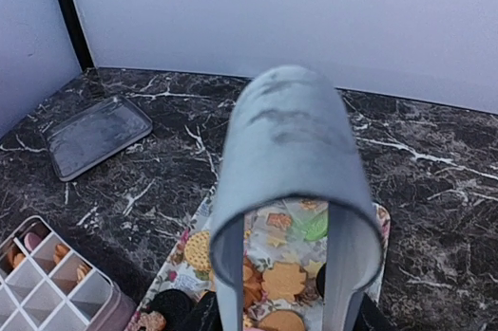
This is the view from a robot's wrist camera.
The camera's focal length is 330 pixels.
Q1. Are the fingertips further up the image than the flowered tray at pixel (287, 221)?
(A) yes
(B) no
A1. B

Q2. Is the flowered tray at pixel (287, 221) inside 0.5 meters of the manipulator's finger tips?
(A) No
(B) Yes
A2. B

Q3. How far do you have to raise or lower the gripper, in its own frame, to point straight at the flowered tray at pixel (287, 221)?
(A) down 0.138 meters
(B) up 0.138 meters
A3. A

